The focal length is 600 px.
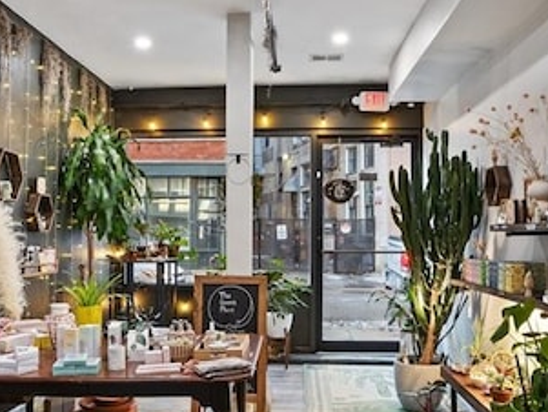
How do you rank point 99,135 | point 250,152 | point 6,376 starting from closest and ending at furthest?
point 6,376
point 250,152
point 99,135

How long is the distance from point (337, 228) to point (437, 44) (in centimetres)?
286

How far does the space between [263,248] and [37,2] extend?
11.8 feet

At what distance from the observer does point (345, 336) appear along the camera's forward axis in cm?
674

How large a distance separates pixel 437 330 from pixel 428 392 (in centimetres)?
65

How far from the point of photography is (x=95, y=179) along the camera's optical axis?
527 centimetres

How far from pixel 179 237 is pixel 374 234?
2120 millimetres

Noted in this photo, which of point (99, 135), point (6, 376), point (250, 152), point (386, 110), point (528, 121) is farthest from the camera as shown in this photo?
point (386, 110)

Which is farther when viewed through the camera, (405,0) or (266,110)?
(266,110)

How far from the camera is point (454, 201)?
4.53m

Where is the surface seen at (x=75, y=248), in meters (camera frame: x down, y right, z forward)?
(0.40, -1.84, 5.53)

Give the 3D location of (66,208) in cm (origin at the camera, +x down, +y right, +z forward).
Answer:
(3, -183, 529)

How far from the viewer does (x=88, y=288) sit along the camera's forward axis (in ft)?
10.4

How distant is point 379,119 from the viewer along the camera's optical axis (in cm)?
663

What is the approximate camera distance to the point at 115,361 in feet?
8.83

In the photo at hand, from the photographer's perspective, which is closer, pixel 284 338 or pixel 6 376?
pixel 6 376

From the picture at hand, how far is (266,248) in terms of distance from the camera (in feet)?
22.5

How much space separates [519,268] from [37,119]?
12.1ft

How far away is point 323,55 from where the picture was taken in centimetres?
548

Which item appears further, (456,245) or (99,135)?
(99,135)

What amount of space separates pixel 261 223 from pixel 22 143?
118 inches

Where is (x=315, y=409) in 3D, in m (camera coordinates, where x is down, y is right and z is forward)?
(1.58, 0.32, 4.61)

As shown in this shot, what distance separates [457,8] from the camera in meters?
3.49
